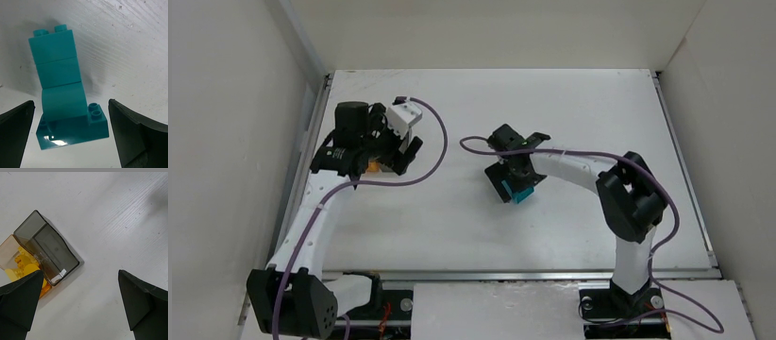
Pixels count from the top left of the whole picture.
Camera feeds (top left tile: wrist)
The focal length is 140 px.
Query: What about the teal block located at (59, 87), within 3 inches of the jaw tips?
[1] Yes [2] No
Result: [1]
